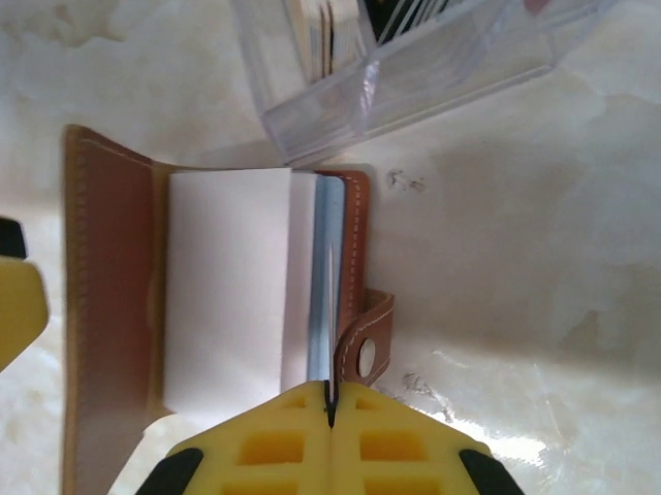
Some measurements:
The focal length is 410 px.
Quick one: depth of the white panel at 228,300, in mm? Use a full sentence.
Measured from the camera, the white panel at 228,300 is 135 millimeters away.
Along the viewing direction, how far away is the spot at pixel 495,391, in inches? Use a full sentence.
The distance between the lens and the spot at pixel 495,391 is 5.3 inches.
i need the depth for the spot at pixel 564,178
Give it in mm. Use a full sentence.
Measured from the camera, the spot at pixel 564,178 is 123 millimeters away.
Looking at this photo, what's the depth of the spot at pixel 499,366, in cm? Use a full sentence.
In camera coordinates, the spot at pixel 499,366 has a depth of 13.3 centimeters.
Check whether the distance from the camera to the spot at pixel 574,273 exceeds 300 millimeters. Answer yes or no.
no
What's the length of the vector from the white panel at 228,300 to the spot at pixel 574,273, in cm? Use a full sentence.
distance from the white panel at 228,300 to the spot at pixel 574,273 is roughly 11.0 centimeters
